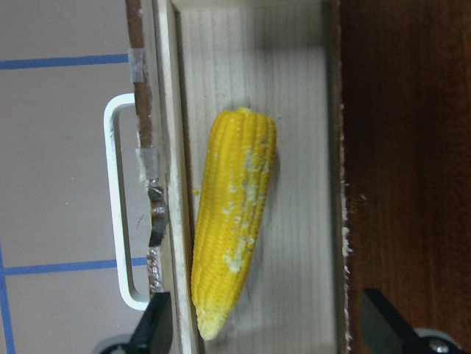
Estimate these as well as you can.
- How should the TCP move vertically in its camera image, up or down, to point straight at the white handle at (137, 302)?
= down
- How far should the end effector advance along its axis to be level with the white handle at (137, 302), in mm? Number only.
= 99
- Is the white handle at (137, 302) located at the right of the gripper, in this picture?
= No
